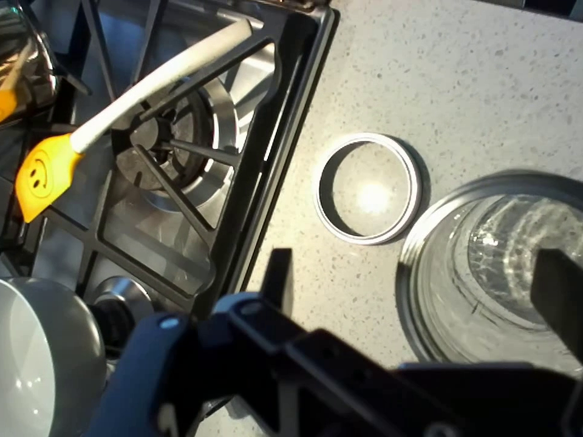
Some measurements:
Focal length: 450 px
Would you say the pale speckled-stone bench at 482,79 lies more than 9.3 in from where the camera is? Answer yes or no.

Yes

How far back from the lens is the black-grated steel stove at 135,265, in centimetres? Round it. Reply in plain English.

From where the picture was taken, the black-grated steel stove at 135,265 is about 42 cm away.

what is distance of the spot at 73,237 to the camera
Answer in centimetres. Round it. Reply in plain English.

The spot at 73,237 lies at roughly 51 cm from the camera.

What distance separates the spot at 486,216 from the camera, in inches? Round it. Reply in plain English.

The estimated depth of the spot at 486,216 from the camera is 12 in.

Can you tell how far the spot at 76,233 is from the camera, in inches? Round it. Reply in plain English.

In camera coordinates, the spot at 76,233 has a depth of 18 in.

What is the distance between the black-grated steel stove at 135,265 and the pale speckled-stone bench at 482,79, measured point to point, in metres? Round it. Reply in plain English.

In the real scene, the black-grated steel stove at 135,265 and the pale speckled-stone bench at 482,79 are separated by 0.33 m, point to point.

